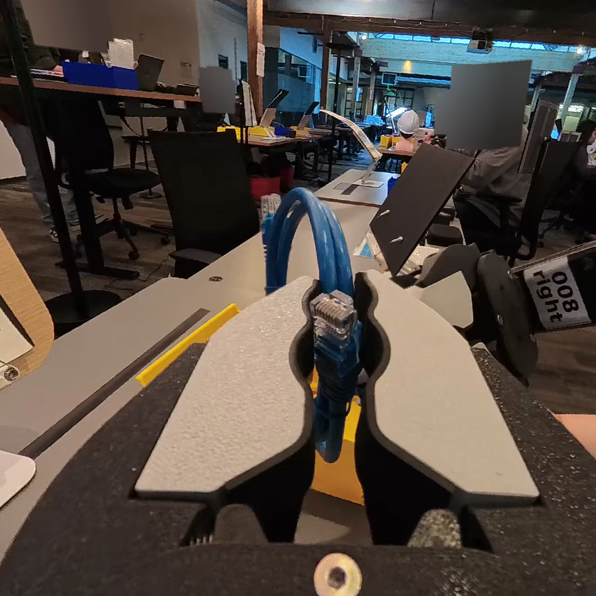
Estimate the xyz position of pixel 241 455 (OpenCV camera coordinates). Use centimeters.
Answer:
(-0.9, 2.8, 7.0)

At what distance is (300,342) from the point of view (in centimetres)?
9.7

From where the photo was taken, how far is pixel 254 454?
0.070 m

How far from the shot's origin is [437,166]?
0.895 m

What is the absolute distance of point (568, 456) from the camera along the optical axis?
0.209ft

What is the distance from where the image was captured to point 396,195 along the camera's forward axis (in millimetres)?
1095

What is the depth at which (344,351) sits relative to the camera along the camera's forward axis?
119 millimetres

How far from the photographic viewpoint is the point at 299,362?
0.093 metres

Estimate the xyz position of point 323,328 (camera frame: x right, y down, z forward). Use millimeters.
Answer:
(9, 10, 120)

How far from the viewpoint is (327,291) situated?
12.6 centimetres

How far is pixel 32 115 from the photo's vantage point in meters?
1.781

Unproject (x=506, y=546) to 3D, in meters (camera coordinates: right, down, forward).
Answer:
(0.031, 0.036, 0.053)
